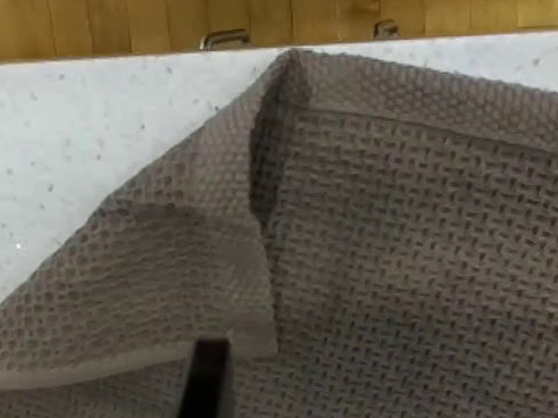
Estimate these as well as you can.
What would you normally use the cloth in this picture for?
It looks like a towel, which is normally used for drying or wiping things.
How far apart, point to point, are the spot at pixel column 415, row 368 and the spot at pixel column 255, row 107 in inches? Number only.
4.1
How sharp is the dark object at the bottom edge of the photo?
Blurry and out of focus
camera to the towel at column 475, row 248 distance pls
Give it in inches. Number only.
10.4
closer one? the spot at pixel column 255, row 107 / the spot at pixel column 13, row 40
spot at pixel column 255, row 107
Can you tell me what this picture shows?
A textured brownish-grey cloth with one corner folded over lies on a speckled white surface, with a strip of yellowish-brown wood along the top and a dark, blurry object at the bottom edge.
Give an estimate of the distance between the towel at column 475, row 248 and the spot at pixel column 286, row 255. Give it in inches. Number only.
2.5
